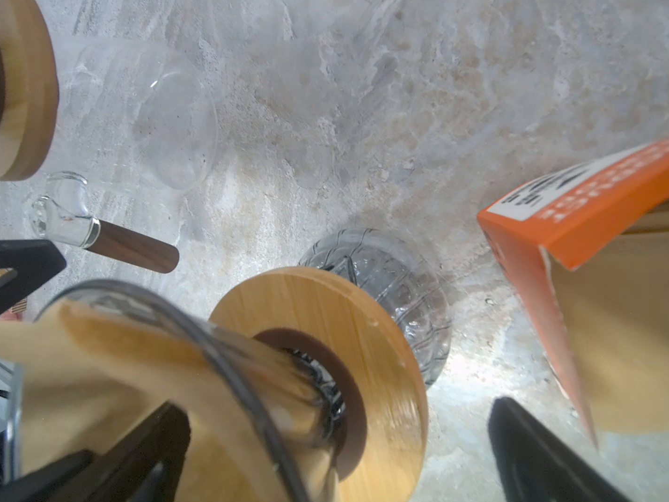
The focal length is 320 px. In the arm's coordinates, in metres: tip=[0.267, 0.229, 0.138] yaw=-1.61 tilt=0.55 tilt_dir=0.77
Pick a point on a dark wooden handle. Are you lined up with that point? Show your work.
Dark wooden handle: at (125, 245)
Spot straight below the gripper: (357, 383)
Gap right in the picture ≈ -0.184 m
Gap up in the picture ≈ 0.032 m
Picture right, in the arm's axes = (cos(yaw), sin(yaw)) = (cos(-1.61), sin(-1.61)) = (-0.039, -0.999)
Picture up, in the arm's axes = (-sin(yaw), cos(yaw)) = (0.999, -0.039)
Move = gap right × picture right + gap up × picture up = -0.184 × (-0.039, -0.999) + 0.032 × (0.999, -0.039) = (0.039, 0.183) m
Goal = tip + move = (0.267, 0.229) + (0.039, 0.183) = (0.306, 0.412) m
Length of the move = √(0.039² + 0.183²) = 0.187 m
Lined up (within 0.02 m)? 0.187 ≥ 0.02, so no
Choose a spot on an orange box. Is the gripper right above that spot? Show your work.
Orange box: at (559, 216)
Spot straight below the gripper: (357, 383)
Gap right in the picture ≈ 0.057 m
Gap up in the picture ≈ 0.055 m
Picture right, in the arm's axes = (cos(yaw), sin(yaw)) = (cos(-1.61), sin(-1.61)) = (-0.039, -0.999)
Picture up, in the arm's axes = (-sin(yaw), cos(yaw)) = (0.999, -0.039)
Move = gap right × picture right + gap up × picture up = 0.057 × (-0.039, -0.999) + 0.055 × (0.999, -0.039) = (0.053, -0.059) m
Goal = tip + move = (0.267, 0.229) + (0.053, -0.059) = (0.320, 0.170) m
Length of the move = √(0.053² + (-0.059)²) = 0.079 m
Lined up (within 0.02 m)? 0.079 ≥ 0.02, so no
